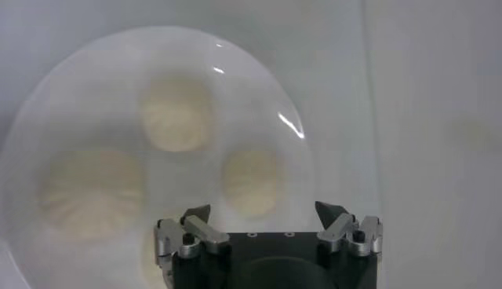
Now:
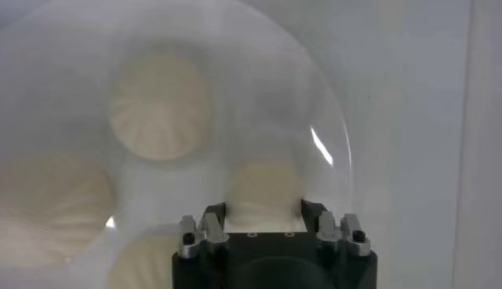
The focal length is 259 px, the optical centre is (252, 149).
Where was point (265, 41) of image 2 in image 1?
[245, 67]
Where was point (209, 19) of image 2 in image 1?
[207, 52]
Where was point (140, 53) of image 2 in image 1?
[159, 75]
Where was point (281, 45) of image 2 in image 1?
[255, 70]
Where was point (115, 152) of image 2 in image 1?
[141, 149]
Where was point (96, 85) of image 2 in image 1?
[127, 98]
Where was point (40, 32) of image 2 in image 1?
[93, 60]
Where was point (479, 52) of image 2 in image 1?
[378, 76]
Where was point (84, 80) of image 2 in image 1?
[119, 95]
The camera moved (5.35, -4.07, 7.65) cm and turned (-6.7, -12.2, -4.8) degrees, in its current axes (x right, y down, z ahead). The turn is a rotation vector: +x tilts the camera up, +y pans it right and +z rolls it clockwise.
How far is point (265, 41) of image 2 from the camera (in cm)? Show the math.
In image 1: (245, 67)
Lens distortion: small
With the camera's turn undone = (245, 67) rotated by (6.7, 12.2, 4.8) degrees = (310, 32)
Shift in x = 310 - 265 = 45 px
Pixels from centre = 310 - 252 = 58 px
Depth = (focal length * move right - pixels from centre * move ahead) / shift = (259 * 5.35 - 58 * 7.65) / 45 = (1385.65 - 443.7) / 45 = 941.95 / 45 = 20.9 cm
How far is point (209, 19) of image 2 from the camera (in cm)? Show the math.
In image 1: (207, 52)
Lens distortion: small
With the camera's turn undone = (207, 52) rotated by (6.7, 12.2, 4.8) degrees = (272, 16)
Shift in x = 272 - 209 = 63 px
Pixels from centre = 272 - 252 = 20 px
Depth = (focal length * move right - pixels from centre * move ahead) / shift = (259 * 5.35 - 20 * 7.65) / 63 = (1385.65 - 153) / 63 = 1232.65 / 63 = 19.6 cm
